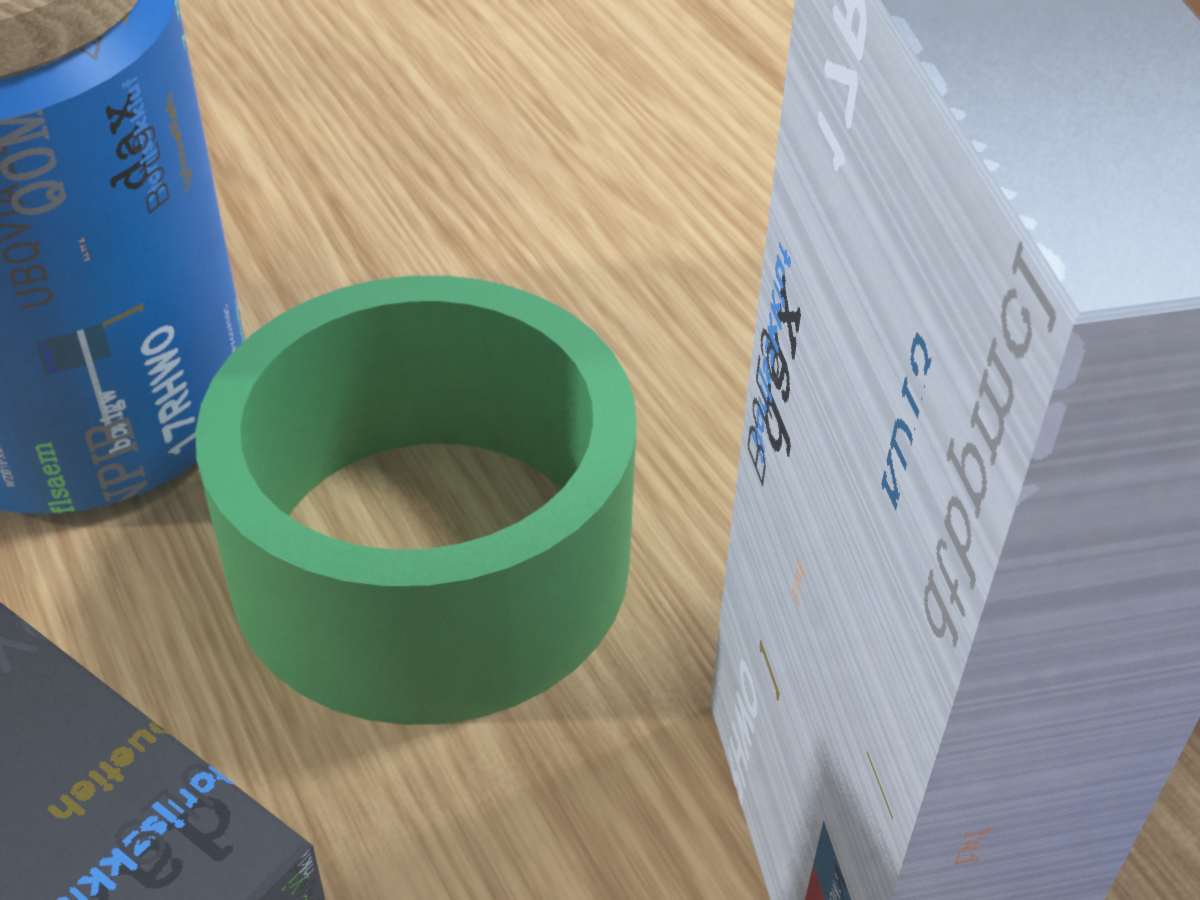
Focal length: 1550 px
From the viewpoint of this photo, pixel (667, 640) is 0.355 meters away.
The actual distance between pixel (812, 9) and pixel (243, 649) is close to 0.206 meters.
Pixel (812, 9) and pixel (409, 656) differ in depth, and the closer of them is pixel (812, 9).
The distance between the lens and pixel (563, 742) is 0.335 meters.
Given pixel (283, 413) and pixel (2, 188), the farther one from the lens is pixel (283, 413).
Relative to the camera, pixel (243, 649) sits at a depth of 0.351 meters.
